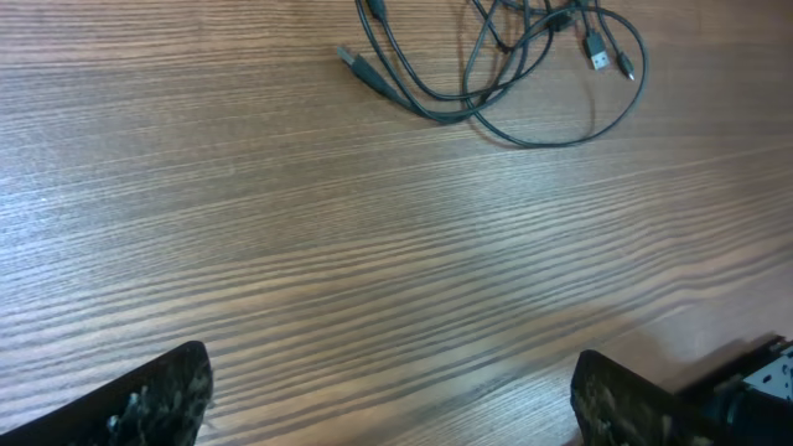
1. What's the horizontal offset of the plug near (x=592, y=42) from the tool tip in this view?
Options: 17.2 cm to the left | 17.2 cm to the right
17.2 cm to the right
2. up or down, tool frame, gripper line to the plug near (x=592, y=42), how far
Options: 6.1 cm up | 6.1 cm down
6.1 cm up
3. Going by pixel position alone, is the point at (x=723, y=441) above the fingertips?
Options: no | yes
no
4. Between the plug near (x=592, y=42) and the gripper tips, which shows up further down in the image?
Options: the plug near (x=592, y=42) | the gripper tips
the gripper tips
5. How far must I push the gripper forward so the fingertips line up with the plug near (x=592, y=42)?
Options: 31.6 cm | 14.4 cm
31.6 cm
